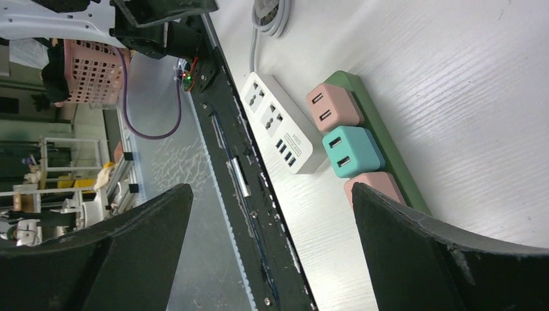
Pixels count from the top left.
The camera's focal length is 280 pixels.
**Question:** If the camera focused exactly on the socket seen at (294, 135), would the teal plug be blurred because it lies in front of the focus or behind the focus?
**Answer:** in front of the focus

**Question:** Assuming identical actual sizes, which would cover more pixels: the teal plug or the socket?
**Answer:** the teal plug

